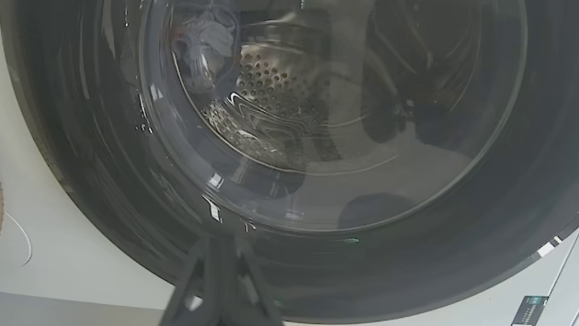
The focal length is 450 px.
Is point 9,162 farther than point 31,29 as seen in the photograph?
Yes

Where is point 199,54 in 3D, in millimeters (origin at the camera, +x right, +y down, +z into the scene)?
(-75, -91, 374)

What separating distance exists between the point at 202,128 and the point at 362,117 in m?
0.142

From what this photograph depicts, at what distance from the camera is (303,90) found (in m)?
0.393

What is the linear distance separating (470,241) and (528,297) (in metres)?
0.113

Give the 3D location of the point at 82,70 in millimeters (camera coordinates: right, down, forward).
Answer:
(-155, -70, 323)

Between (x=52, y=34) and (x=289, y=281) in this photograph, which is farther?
(x=289, y=281)

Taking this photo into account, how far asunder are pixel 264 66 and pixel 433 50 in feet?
0.438

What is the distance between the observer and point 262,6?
1.175ft

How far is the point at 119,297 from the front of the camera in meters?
0.500

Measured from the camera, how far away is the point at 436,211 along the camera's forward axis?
398 millimetres

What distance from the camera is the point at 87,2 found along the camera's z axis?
302mm

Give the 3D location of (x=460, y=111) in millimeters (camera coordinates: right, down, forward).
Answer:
(136, -40, 379)

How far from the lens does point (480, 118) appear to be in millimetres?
374

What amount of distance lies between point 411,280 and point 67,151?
314 millimetres

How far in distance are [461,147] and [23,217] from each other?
0.432 m

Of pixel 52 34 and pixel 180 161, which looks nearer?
pixel 52 34

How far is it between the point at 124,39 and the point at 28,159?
174mm

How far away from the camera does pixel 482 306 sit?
0.462m

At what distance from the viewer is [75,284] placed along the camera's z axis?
49.6 cm

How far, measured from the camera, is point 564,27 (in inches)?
12.91
